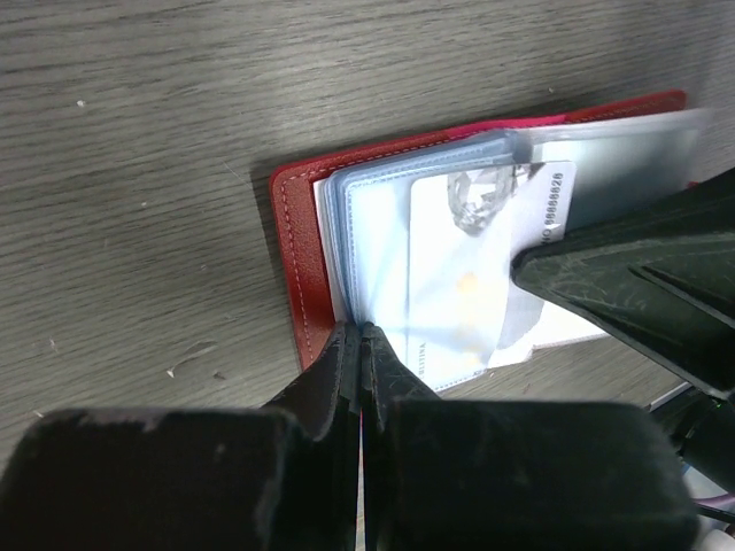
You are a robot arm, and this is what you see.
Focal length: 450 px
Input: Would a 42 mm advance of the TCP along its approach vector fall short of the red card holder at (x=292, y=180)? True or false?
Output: false
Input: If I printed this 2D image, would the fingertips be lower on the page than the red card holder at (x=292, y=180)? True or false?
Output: True.
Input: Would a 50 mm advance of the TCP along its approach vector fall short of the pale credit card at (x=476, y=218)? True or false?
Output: false
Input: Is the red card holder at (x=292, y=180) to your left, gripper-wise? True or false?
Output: true
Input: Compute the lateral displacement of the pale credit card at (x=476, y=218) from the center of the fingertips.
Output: Roughly 38 mm to the right.
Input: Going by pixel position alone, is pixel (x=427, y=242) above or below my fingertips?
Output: In the picture, pixel (x=427, y=242) is above the fingertips.
